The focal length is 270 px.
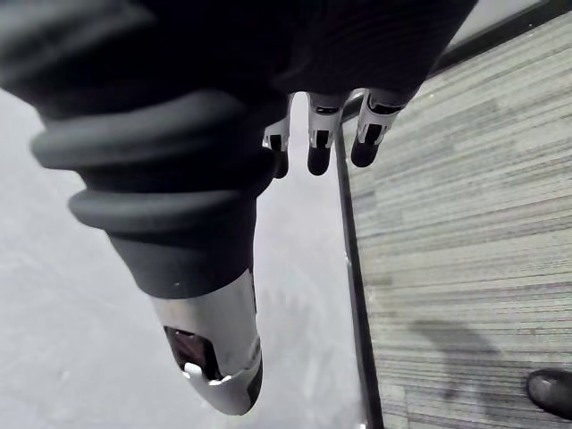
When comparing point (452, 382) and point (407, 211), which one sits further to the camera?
point (407, 211)

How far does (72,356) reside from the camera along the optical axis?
22.1cm

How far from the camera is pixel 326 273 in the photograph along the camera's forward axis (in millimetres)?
566

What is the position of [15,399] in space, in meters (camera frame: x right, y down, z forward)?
(-0.191, 0.125, 0.188)

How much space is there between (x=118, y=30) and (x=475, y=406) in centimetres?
67.0

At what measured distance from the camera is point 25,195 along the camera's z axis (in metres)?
0.221

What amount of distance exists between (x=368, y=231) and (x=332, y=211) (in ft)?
0.397

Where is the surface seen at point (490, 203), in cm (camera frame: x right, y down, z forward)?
(42.5, -4.6, 53.9)

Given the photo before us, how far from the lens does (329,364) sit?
0.502m

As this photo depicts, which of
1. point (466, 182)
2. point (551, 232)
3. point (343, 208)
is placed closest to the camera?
point (551, 232)

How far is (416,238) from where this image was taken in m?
0.613

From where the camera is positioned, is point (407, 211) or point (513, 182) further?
point (407, 211)

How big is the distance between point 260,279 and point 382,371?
15.32 inches

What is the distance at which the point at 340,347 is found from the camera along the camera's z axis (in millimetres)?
548

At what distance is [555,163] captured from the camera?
0.487 m

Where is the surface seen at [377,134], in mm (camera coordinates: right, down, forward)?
(55, -51, 150)

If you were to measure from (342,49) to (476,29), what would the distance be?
78.1 cm

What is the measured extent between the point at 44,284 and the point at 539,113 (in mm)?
815

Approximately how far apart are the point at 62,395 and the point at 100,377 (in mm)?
28

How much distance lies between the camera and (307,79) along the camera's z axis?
6.9cm

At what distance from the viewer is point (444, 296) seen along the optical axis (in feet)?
1.798

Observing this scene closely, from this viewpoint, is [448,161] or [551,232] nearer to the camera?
[551,232]

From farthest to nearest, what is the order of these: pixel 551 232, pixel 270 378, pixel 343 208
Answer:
pixel 343 208
pixel 551 232
pixel 270 378
